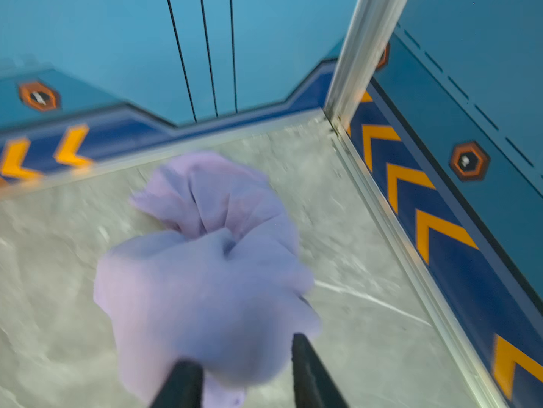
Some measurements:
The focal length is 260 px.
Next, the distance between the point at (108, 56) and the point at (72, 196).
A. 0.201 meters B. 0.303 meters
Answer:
A
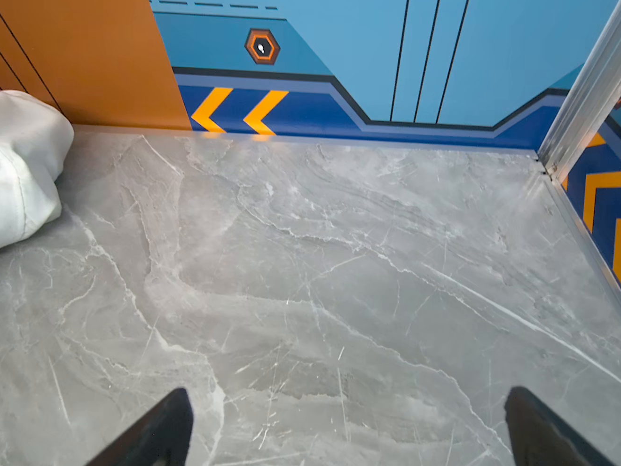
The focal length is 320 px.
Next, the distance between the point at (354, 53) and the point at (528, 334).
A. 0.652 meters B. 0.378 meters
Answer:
B
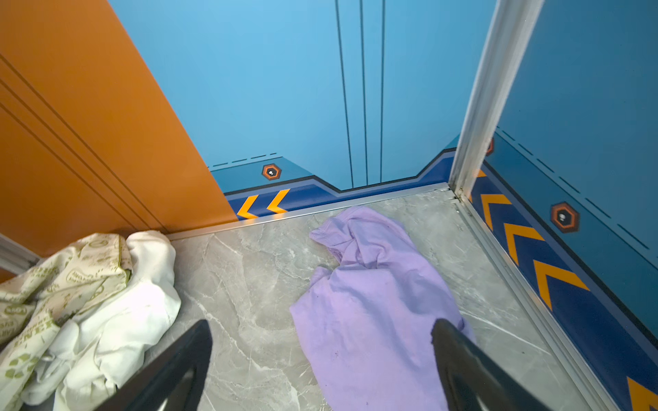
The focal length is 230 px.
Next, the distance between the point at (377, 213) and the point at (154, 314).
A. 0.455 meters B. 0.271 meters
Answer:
A
